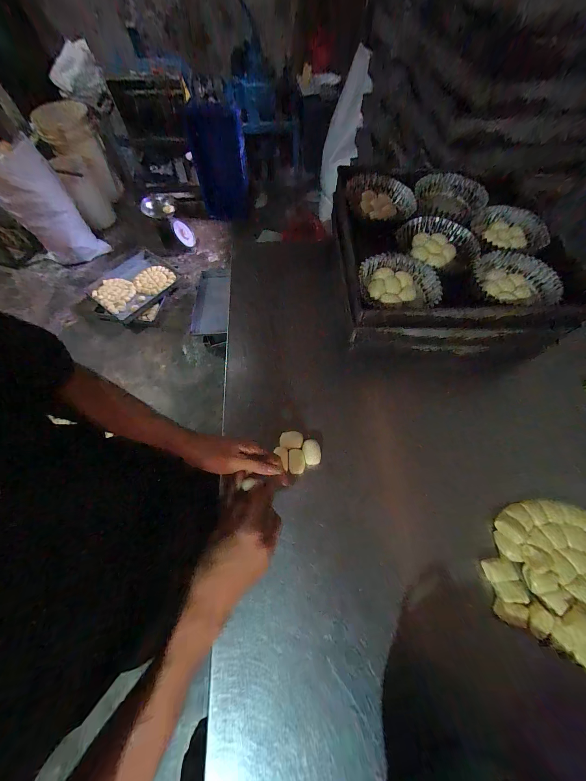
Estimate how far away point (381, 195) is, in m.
0.627
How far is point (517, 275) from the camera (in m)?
0.519
